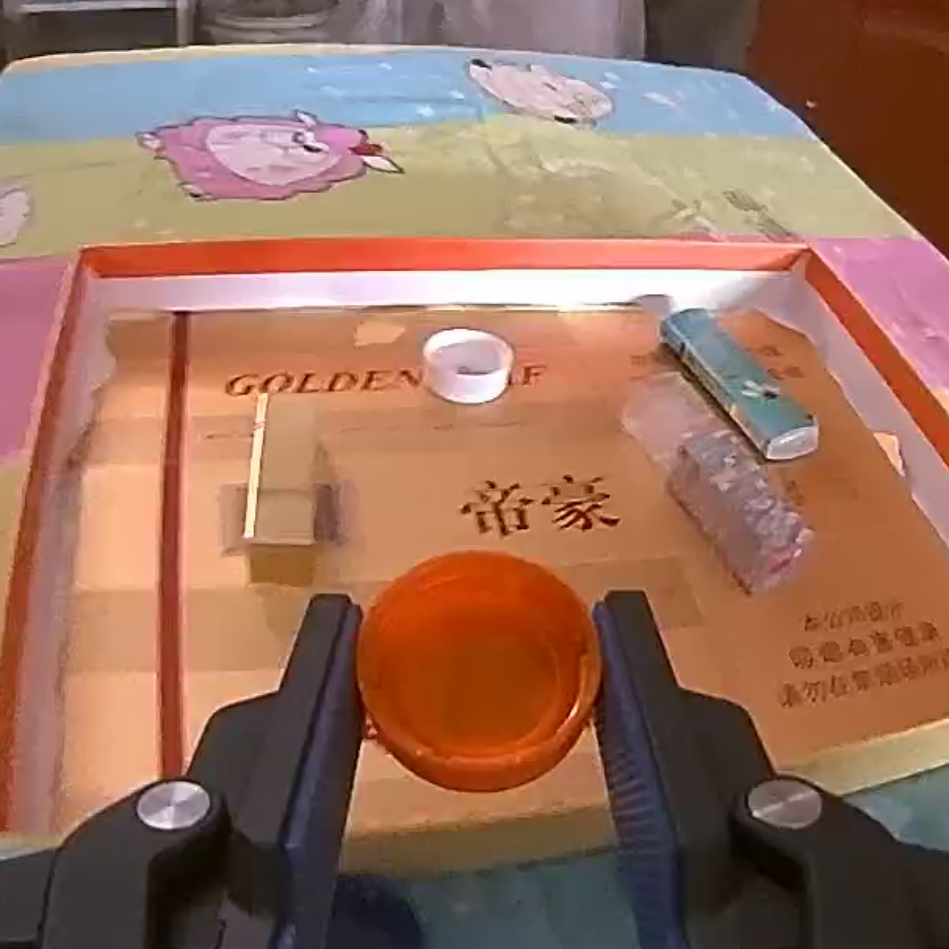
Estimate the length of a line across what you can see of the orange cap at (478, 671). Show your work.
Physical size ≈ 3.1 cm
Edges: (464, 552), (493, 795)
Size in the image = √((493 - 464)² + (795 - 552)²) = 245 px
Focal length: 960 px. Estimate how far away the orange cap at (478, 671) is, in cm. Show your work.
Depth = focal length × physical size / size in the image = 960 × 3.1 / 245 = 12.1 cm
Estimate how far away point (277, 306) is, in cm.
35.9
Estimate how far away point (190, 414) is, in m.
0.31
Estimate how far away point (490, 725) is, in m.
0.12
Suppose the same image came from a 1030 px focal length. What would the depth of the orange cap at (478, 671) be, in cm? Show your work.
Depth = focal length × physical size / size in the image = 1030 × 3.1 / 245 = 13.0 cm
